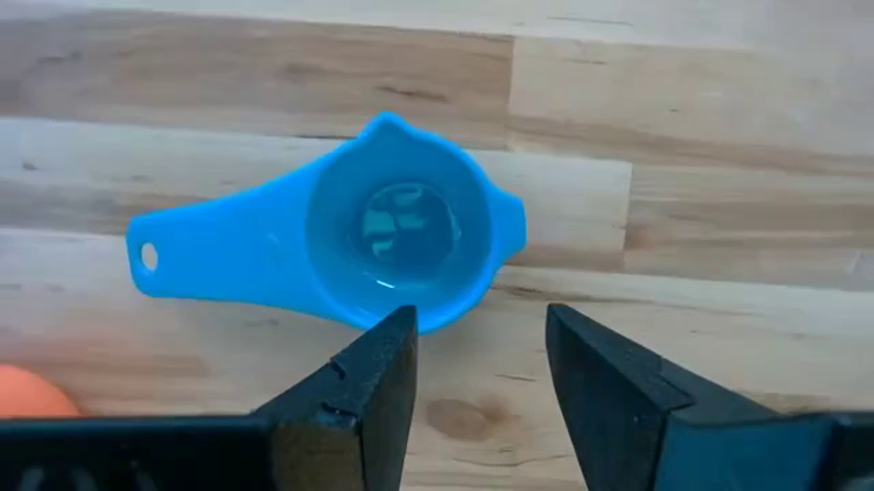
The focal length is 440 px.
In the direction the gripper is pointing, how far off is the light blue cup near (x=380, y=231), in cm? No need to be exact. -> 6
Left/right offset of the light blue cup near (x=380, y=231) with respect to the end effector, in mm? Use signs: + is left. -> +35
